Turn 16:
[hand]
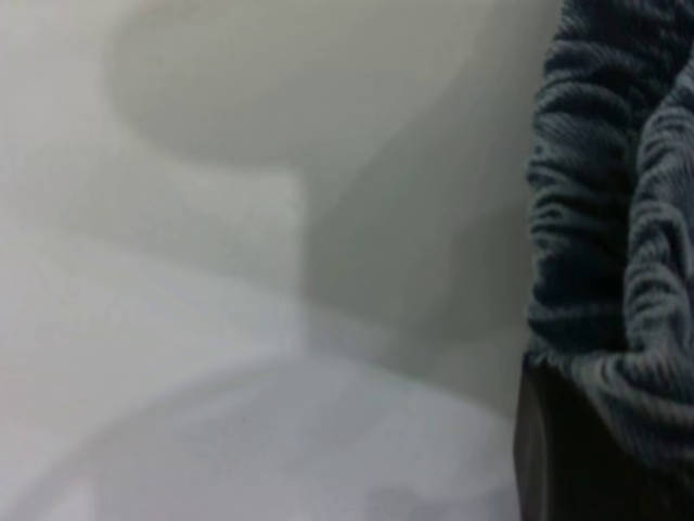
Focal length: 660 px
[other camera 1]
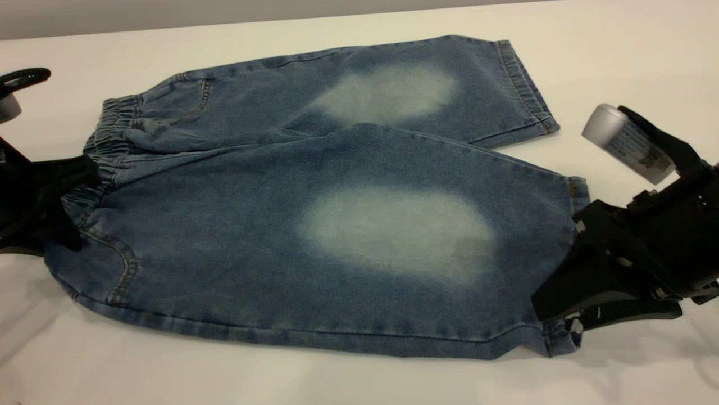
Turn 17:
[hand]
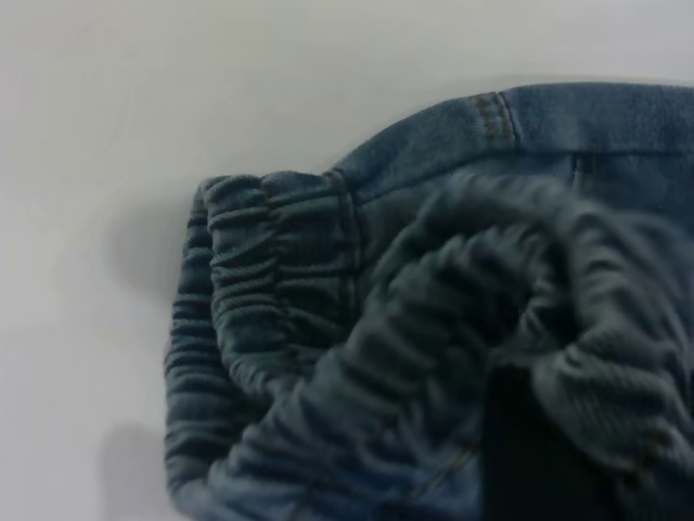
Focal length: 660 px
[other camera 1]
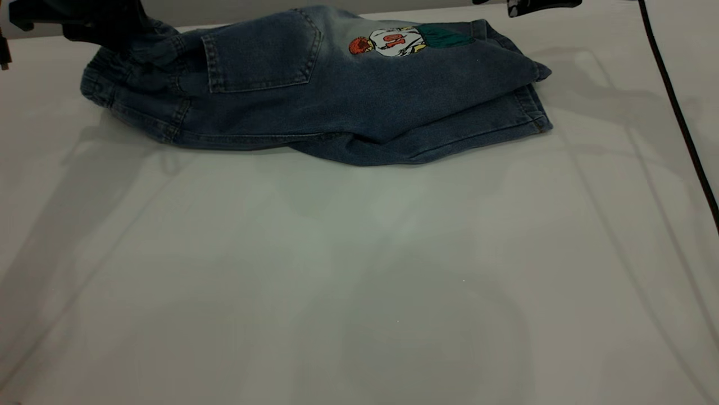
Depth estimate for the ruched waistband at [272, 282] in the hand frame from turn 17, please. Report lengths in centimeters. 19 centimeters.
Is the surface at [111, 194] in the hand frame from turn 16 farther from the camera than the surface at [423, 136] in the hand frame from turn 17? No.
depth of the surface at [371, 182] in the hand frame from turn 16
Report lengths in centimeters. 13 centimeters.
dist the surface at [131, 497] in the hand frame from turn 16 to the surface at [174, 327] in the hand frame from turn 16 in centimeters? 4 centimeters.
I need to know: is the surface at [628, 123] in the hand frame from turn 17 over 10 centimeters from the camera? Yes.
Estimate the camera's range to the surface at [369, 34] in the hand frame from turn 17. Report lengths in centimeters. 22 centimeters.
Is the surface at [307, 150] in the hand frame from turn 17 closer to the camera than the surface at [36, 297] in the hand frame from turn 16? No.
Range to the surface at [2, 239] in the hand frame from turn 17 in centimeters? 19 centimeters.
